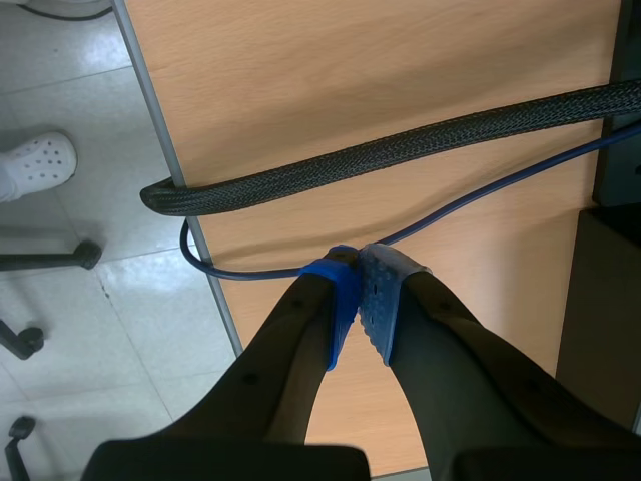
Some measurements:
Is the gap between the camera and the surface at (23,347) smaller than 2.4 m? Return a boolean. True
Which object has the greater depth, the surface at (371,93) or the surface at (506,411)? The surface at (371,93).
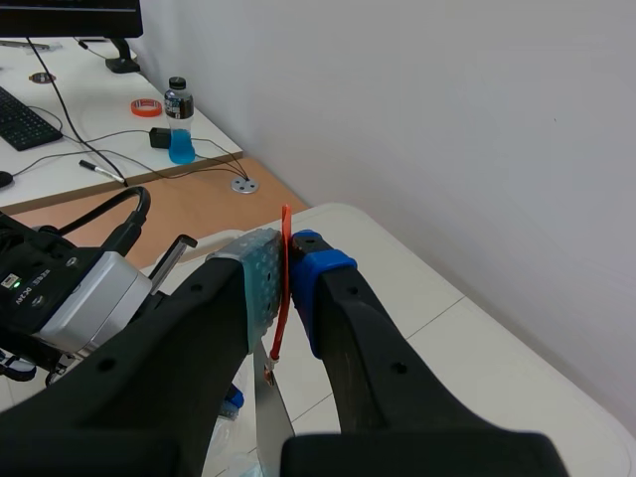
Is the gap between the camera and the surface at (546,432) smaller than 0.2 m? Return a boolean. False
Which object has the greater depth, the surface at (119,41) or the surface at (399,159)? The surface at (119,41).
